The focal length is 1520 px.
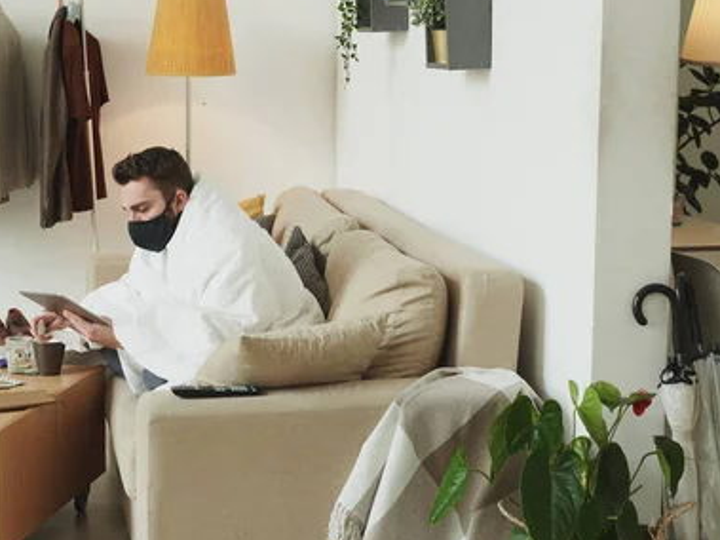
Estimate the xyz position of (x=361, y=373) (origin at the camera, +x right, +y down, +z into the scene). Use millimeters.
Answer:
(5, 257, 3767)

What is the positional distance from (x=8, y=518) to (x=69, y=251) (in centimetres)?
273

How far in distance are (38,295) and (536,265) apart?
136 cm

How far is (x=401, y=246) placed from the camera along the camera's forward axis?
439 centimetres

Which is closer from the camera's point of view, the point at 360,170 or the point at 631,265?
the point at 631,265

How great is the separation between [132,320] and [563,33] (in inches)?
54.0

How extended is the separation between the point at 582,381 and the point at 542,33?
869mm

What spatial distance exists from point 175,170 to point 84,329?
21.9 inches

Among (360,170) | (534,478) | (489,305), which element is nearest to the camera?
(534,478)

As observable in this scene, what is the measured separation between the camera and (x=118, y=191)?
21.1 ft

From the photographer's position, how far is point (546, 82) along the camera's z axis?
3.76m

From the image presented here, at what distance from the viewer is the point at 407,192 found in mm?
5114

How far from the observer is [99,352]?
446cm

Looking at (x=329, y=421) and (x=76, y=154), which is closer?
(x=329, y=421)

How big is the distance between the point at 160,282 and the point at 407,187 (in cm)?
105

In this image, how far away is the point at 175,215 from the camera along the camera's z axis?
4393mm

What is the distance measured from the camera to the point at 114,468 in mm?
4597

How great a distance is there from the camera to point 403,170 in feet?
17.0

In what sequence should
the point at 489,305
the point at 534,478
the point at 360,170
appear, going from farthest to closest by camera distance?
the point at 360,170
the point at 489,305
the point at 534,478

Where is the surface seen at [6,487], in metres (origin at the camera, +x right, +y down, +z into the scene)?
(-0.88, 0.54, 3.80)

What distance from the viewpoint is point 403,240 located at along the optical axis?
4.41 m

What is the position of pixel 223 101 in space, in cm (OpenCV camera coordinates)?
(-58, -72, 644)

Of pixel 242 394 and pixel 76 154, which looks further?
pixel 76 154
